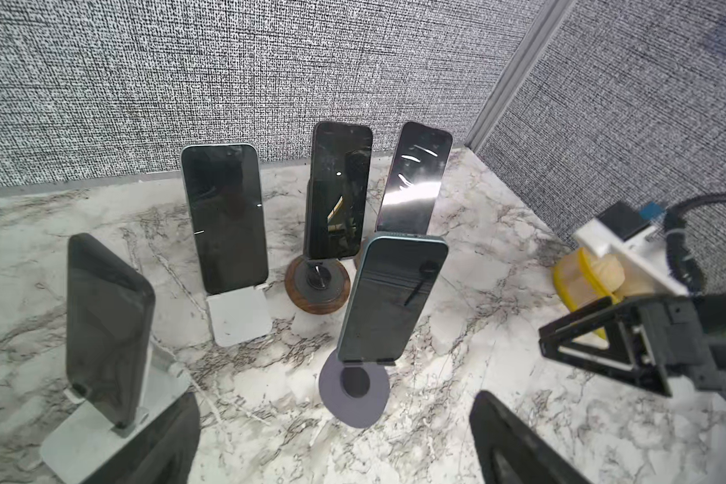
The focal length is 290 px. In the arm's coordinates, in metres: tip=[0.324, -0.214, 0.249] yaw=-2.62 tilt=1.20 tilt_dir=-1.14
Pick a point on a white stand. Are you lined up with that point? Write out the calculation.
White stand: pixel (83, 440)
Going straight down, the gripper lands at: (272, 479)
Gap right in the image ≈ -0.171 m
Gap up in the image ≈ 0.026 m
Image right, in the arm's axes = (cos(yaw), sin(yaw)) = (cos(-2.62), sin(-2.62)) = (-0.867, -0.498)
Image up, in the arm's axes = (-sin(yaw), cos(yaw)) = (0.498, -0.867)
Move = gap right * image right + gap up * image up = -0.171 * (-0.867, -0.498) + 0.026 * (0.498, -0.867) = (0.161, 0.063) m
Target = tip + move = (0.324, -0.214) + (0.161, 0.063) = (0.485, -0.151) m
Distance to move = sqrt(0.161^2 + 0.063^2) = 0.173 m
Lined up (within 0.02 m)? 0.173 >= 0.02, so no
